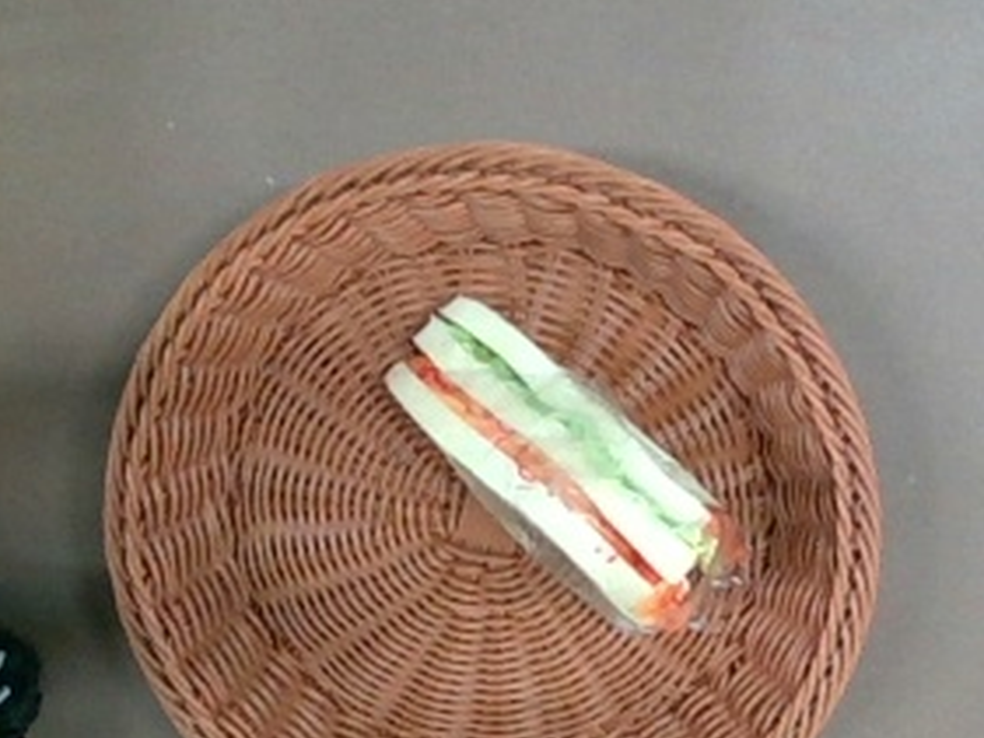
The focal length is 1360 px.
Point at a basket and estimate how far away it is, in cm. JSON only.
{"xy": [299, 690], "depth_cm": 57.3}
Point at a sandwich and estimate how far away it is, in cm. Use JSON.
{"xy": [562, 466], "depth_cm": 48.4}
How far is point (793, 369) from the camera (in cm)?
48.5
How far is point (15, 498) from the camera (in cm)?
57.9
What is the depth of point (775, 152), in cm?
52.1
